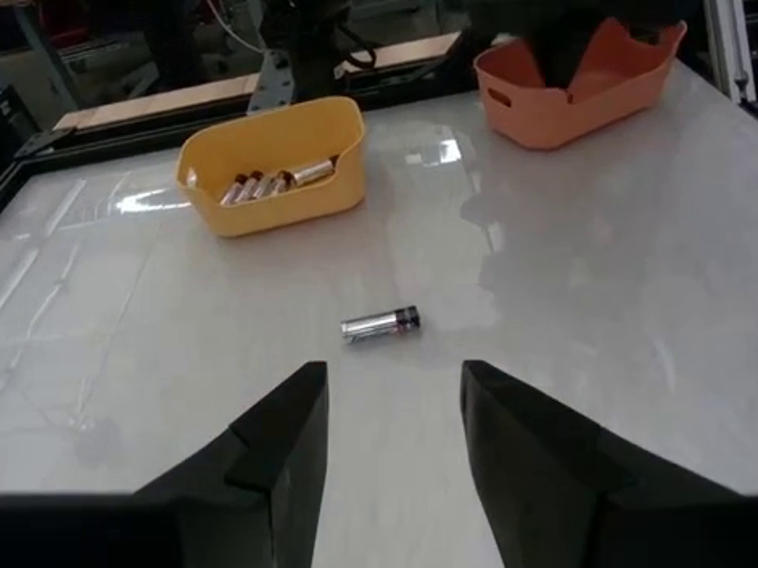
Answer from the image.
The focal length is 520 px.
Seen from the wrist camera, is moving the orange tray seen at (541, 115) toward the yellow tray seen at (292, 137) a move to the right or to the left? left
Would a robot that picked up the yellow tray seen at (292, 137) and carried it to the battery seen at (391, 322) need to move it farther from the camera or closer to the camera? closer
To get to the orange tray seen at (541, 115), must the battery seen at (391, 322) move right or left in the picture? right
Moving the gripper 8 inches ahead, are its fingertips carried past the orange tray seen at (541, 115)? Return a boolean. false
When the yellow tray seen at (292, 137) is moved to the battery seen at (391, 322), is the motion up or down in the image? down
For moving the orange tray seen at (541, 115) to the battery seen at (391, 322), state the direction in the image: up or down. down
